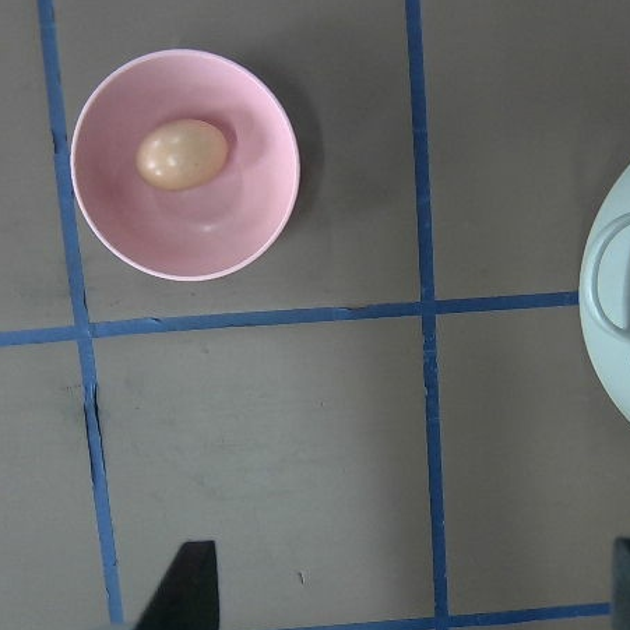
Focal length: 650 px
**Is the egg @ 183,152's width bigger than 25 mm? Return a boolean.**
True

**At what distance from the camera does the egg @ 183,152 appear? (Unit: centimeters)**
40.6 cm.

